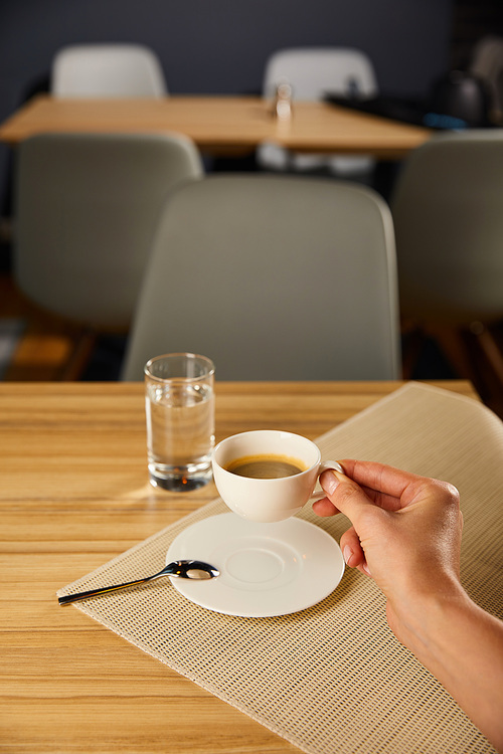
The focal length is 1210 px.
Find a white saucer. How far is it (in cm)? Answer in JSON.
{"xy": [259, 565], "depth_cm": 100.2}
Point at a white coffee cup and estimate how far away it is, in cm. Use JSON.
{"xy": [269, 489], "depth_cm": 97.5}
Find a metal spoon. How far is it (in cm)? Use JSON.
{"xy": [167, 570], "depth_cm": 99.1}
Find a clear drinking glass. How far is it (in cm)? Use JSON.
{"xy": [179, 420], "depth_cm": 115.1}
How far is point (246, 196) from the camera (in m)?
1.677
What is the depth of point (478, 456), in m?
1.205
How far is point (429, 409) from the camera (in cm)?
130.8
